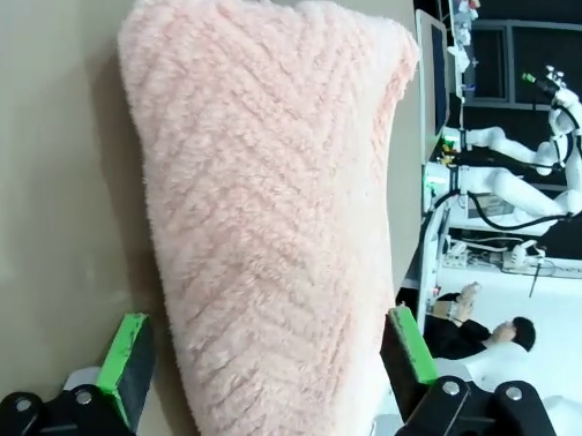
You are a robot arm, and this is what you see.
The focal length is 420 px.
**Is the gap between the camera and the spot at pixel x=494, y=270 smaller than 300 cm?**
No.

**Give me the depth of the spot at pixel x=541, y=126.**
About 378 cm.

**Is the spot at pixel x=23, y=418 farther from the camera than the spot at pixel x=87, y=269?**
No.

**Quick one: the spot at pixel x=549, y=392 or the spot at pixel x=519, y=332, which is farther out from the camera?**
The spot at pixel x=549, y=392.

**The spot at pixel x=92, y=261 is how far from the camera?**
About 13 cm.

